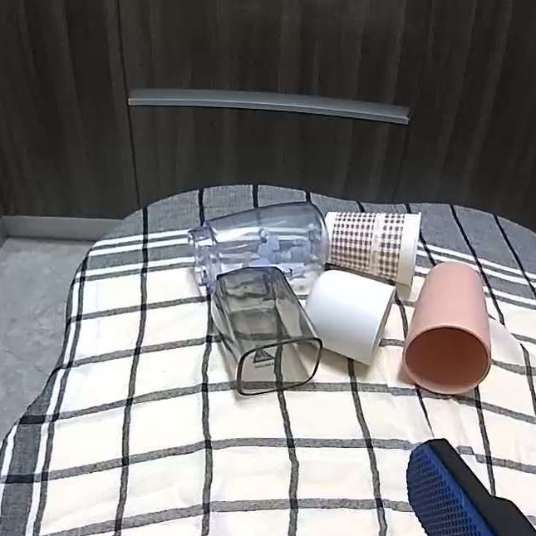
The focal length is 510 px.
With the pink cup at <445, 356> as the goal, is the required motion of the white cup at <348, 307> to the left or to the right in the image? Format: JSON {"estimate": "right"}
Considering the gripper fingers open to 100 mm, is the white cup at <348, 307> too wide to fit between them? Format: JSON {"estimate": false}
